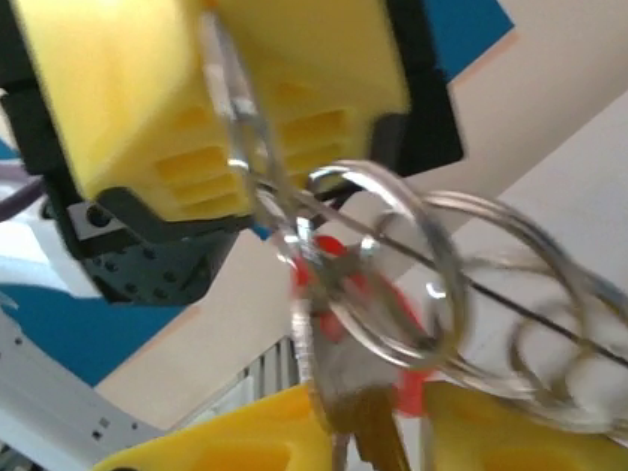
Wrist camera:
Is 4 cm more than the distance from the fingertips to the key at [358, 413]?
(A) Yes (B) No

(A)

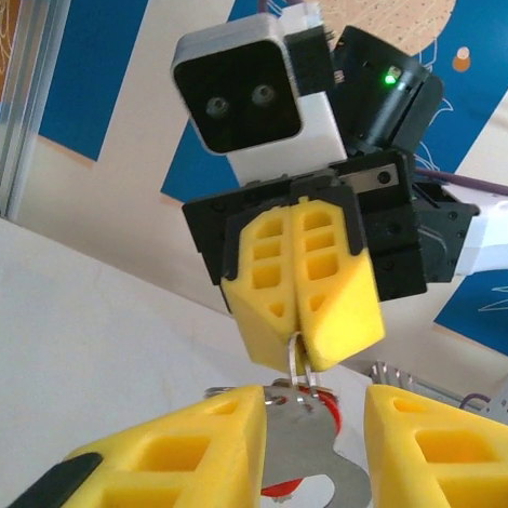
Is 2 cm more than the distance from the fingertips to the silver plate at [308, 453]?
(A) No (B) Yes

(A)

